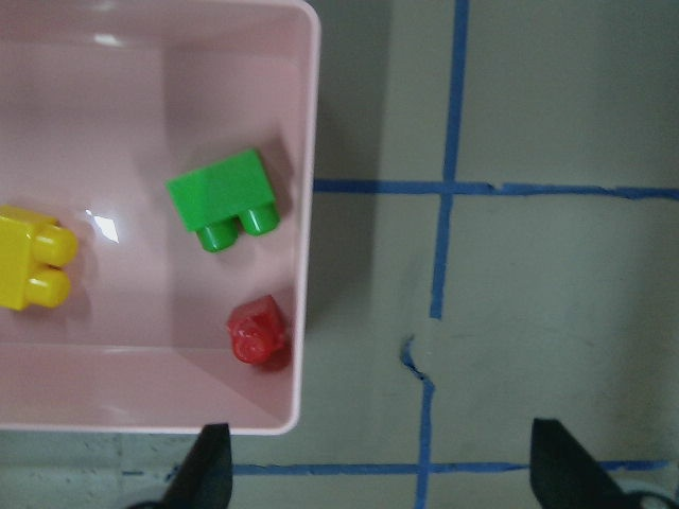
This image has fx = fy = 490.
Please say if the yellow brick at 36,246 is on the left or right of the tool.
The yellow brick at 36,246? left.
Along the gripper's pointing direction, how far is the fingertip plane from the yellow brick at 36,246? Use mm.
Approx. 177 mm.
In image space from the wrist cam, does the gripper go up or down toward the yellow brick at 36,246?
Move up in the image.
